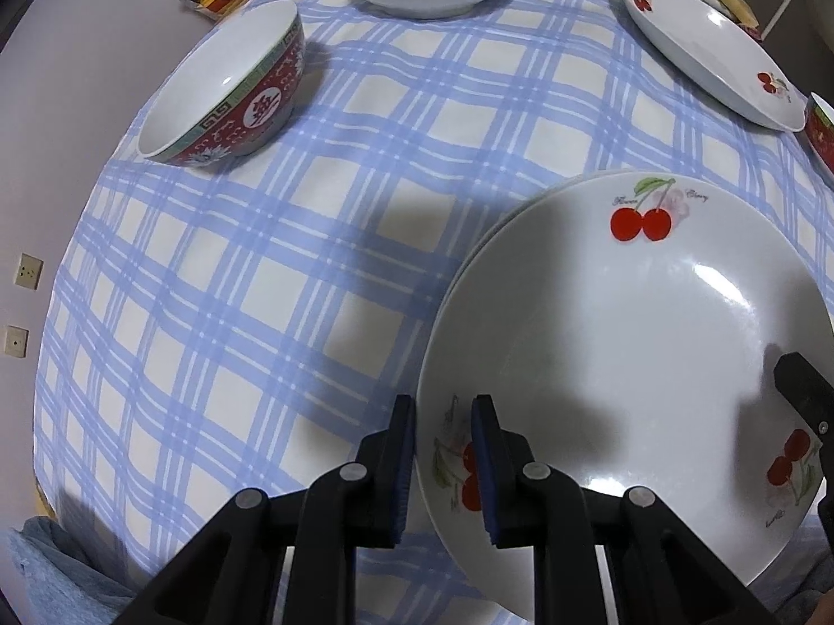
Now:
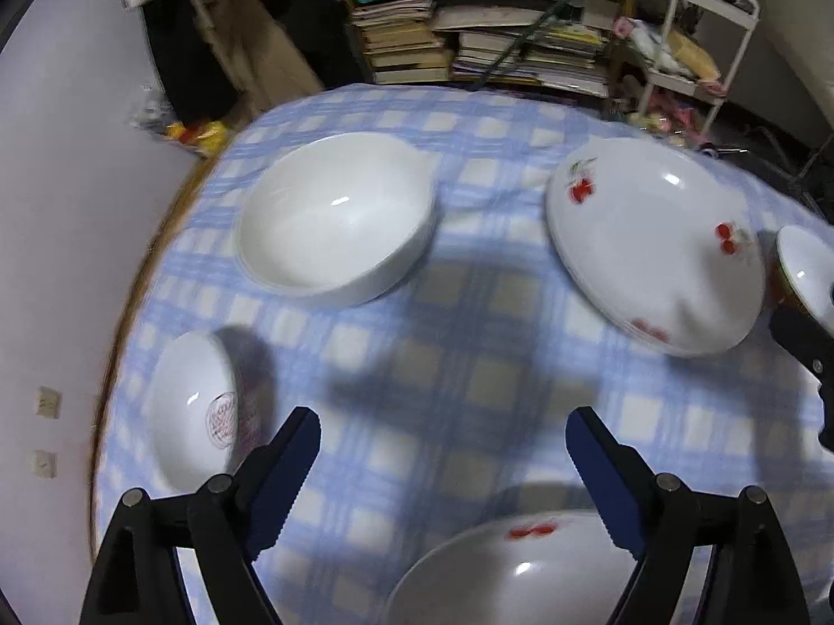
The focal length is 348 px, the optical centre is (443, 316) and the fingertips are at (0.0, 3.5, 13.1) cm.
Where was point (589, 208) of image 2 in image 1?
[649, 16]
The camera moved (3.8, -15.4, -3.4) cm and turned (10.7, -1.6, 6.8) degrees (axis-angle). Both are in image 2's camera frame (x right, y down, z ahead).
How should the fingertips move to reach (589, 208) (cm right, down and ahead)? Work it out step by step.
In image 1: (649, 16)
Lens distortion: too large to triangulate
Depth by eye ~ 24.1 cm
Right of the camera ~ 11.2 cm
Down from the camera ~ -8.3 cm
From the fingertips = (right, down, depth) - fingertips = (11.2, -8.3, 24.1) - (0.0, 3.5, 13.1) = (11.2, -11.8, 11.0) cm
Is that point where the fingertips would close? no
